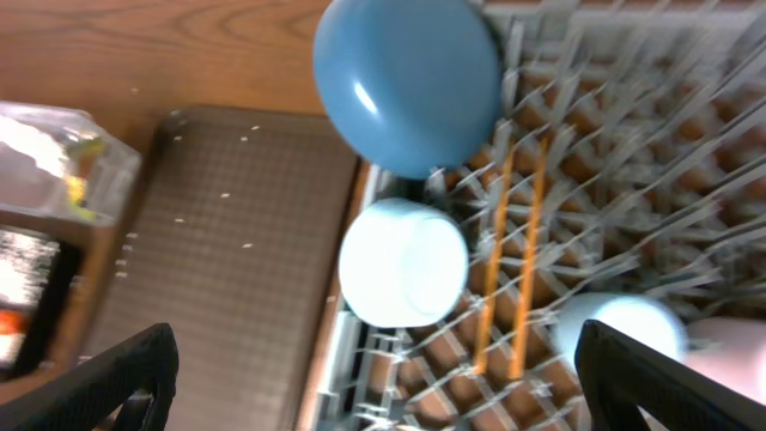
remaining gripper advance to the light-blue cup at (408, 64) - 10.9 inches
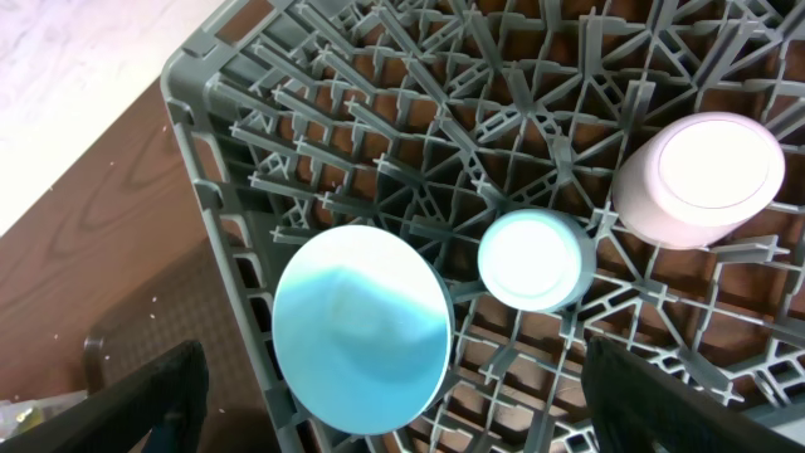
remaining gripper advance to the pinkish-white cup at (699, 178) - 4.7 inches
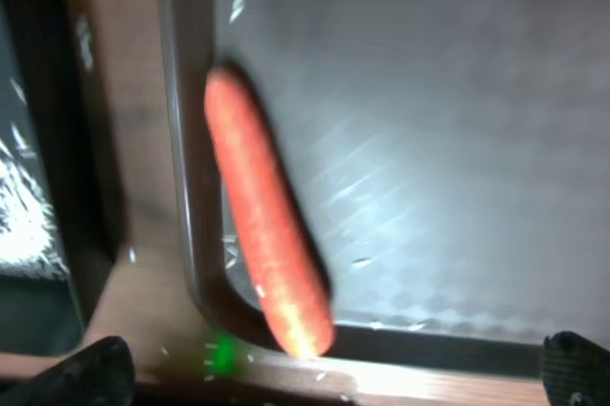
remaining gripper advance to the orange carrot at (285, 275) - 3.5 inches
